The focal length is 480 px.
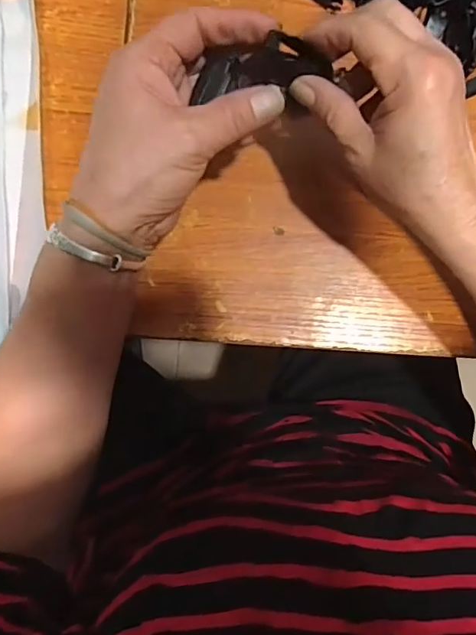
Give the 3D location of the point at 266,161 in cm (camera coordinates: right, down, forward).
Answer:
(2.6, -12.0, 36.2)

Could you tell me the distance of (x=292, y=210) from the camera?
0.362 metres

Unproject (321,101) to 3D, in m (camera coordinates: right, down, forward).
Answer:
(0.050, -0.123, 0.265)

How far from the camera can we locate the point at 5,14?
1.206 ft

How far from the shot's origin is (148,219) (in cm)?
25.9

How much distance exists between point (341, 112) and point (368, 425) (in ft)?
0.903

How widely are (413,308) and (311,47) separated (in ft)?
0.647

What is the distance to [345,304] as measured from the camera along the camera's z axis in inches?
14.14

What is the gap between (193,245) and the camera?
364mm

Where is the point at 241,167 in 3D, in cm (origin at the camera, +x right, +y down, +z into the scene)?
(0.7, -11.4, 36.3)

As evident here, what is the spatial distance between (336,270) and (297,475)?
15.5 cm

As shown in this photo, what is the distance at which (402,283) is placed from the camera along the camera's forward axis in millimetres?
357

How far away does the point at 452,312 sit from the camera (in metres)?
0.352

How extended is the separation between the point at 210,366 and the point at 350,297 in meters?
0.614

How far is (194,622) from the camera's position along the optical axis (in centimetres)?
22.6

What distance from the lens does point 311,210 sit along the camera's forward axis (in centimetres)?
36.2

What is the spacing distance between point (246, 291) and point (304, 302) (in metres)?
0.045

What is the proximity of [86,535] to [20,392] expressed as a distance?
0.191 metres
